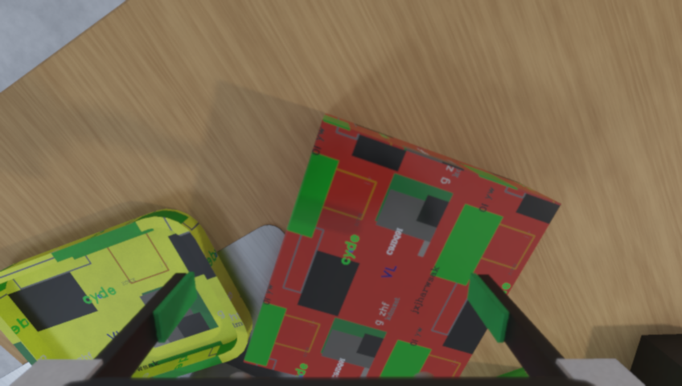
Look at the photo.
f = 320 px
tip-to-tray at column 117, row 289 offset: Left 0.138 metres, then down 0.047 metres, then forward 0.074 metres
the box at column 390, row 259 offset from the gripper tips along pointing direction: 0.034 metres
end-effector offset to the spot at pixel column 472, row 148: Right 0.080 metres, then up 0.042 metres, then forward 0.074 metres
the spot at pixel column 405, row 77 separation from fingertips: 0.115 metres
the box at column 390, row 259 sideways correction: Right 0.028 metres
